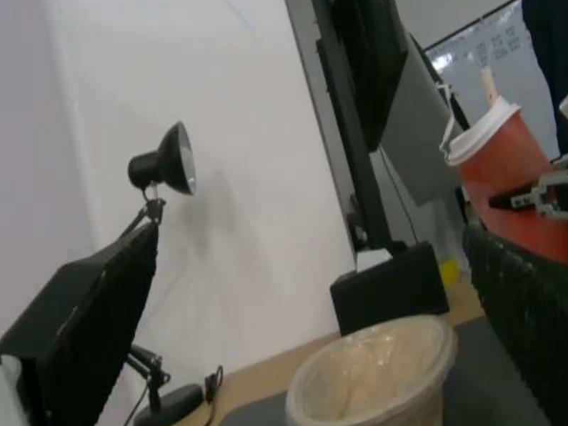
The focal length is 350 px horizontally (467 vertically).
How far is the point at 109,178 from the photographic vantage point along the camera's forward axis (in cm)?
100.4

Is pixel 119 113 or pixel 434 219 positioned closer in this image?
pixel 119 113

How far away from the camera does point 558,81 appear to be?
1.09m

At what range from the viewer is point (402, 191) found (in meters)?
2.81

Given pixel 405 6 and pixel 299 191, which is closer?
pixel 299 191

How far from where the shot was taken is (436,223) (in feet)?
9.05

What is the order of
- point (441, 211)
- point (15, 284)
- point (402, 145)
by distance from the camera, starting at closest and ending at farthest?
point (15, 284) → point (402, 145) → point (441, 211)

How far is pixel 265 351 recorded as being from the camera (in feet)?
2.93

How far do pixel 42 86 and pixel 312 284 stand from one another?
89.6 cm

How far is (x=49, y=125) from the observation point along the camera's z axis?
98.2 centimetres

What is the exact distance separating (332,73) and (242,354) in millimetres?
628

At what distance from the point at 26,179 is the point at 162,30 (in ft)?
1.55

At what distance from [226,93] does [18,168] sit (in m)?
0.56

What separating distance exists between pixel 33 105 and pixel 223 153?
22.10 inches

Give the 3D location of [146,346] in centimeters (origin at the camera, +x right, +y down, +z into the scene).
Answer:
(-40.3, 29.1, 98.1)

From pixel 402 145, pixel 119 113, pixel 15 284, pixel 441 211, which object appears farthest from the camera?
pixel 441 211

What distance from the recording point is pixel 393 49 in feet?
2.55

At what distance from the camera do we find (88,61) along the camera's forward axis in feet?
3.33

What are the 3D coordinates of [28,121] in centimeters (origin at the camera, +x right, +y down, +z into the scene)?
(-71.0, -19.2, 92.4)

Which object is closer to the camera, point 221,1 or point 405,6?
point 221,1

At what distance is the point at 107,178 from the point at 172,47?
0.35 m

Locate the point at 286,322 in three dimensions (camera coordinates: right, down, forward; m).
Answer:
(0.006, 0.211, 0.882)

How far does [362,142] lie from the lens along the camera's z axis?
0.96 metres
